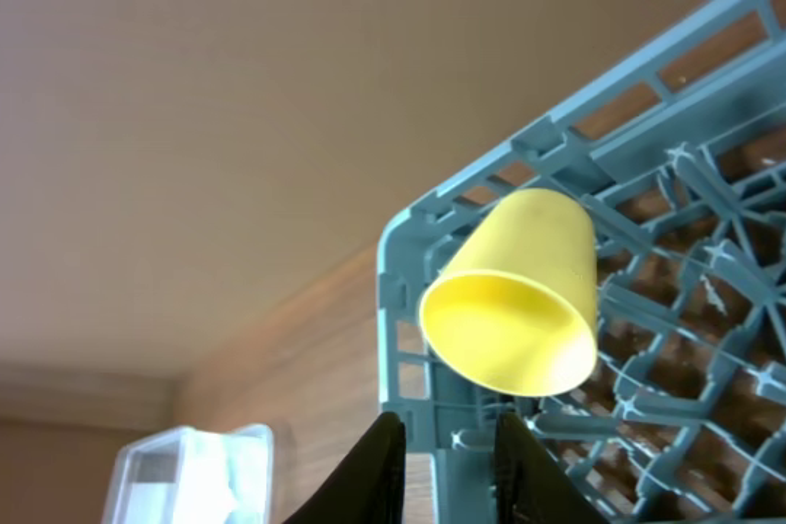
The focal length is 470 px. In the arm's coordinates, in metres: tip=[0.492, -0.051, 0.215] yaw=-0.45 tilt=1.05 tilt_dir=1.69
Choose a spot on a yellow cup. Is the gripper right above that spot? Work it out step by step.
Yellow cup: at (508, 304)
Where the gripper would land: (737, 449)
Error right in the image ≈ -0.053 m
Error up in the image ≈ 0.060 m
Image right, in the arm's axes = (cos(yaw), sin(yaw)) = (cos(-0.45), sin(-0.45)) = (0.900, -0.435)
Image up, in the arm's axes = (-sin(yaw), cos(yaw)) = (0.435, 0.900)
Move = error right × image right + error up × image up = -0.053 × (0.900, -0.435) + 0.060 × (0.435, 0.900) = (-0.022, 0.077) m
Goal = tip + move = (0.492, -0.051) + (-0.022, 0.077) = (0.470, 0.026) m
Distance to move = √((-0.022)² + 0.077²) = 0.080 m
Lined up (within 0.02 m)? 0.080 ≥ 0.02, so no
